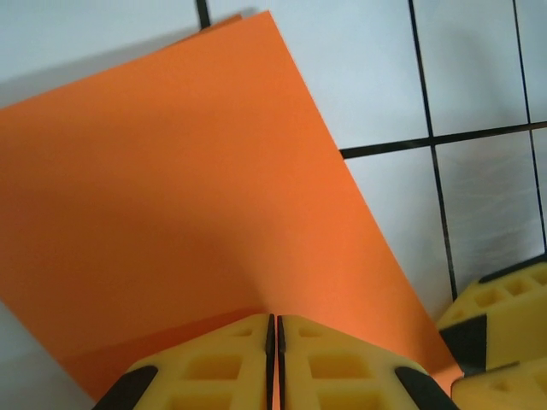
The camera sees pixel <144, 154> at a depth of 8.2 centimeters.
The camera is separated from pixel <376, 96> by 13.4 centimeters.
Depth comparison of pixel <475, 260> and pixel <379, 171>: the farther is pixel <475, 260>.
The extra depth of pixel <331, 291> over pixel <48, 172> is 3.5 centimeters.
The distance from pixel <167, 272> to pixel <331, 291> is 5.3 centimeters.
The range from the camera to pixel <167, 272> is 8.3 centimeters.
